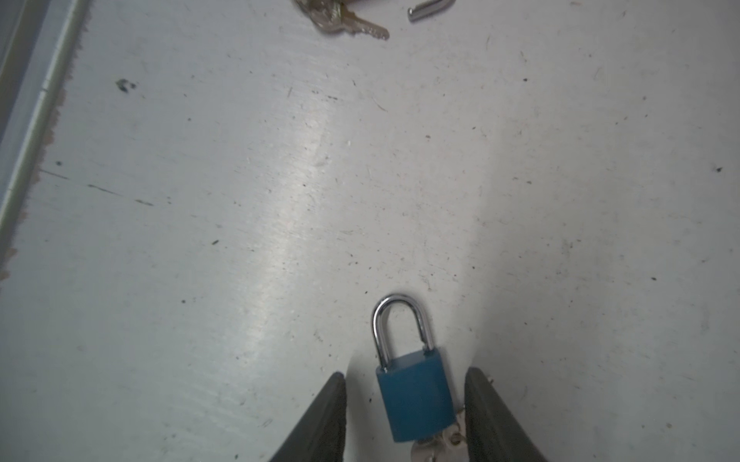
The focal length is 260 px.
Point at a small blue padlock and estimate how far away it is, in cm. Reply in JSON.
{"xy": [412, 380], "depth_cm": 9.5}
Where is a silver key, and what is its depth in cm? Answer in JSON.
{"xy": [348, 23], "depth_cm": 10.6}
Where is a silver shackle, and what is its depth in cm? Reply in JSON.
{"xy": [397, 297], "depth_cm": 10.3}
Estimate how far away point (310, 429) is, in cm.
6.8
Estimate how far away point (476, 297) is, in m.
0.11
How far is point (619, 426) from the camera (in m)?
0.11
